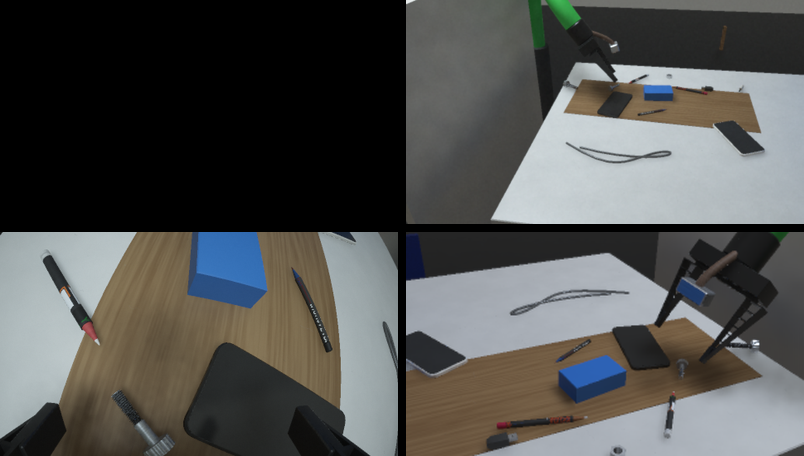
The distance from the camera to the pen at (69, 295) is 13 cm.
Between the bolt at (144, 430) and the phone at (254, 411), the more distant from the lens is the phone.
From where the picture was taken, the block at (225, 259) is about 15 cm away.
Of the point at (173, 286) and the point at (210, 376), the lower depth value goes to the point at (210, 376).
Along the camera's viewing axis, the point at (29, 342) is 12 cm out.
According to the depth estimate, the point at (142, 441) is 12 cm from the camera.
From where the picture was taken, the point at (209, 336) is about 16 cm away.
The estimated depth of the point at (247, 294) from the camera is 16 cm.
